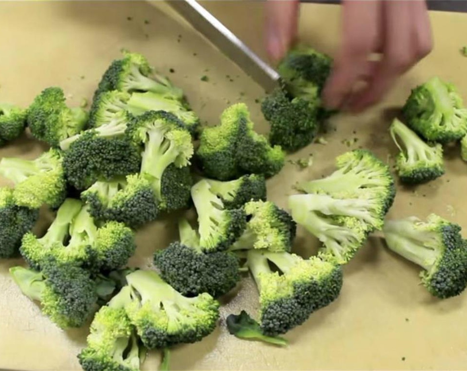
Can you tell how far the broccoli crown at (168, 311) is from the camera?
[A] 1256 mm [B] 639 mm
B
